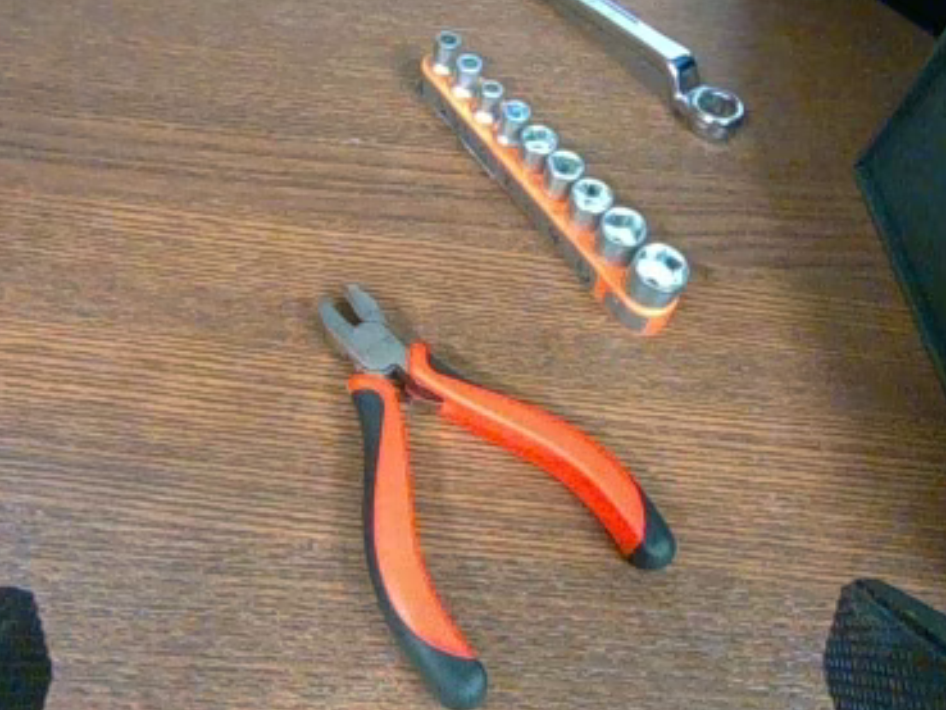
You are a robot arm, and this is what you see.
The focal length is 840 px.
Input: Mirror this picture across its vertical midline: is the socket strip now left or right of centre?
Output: left
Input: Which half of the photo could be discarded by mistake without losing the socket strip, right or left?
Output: left
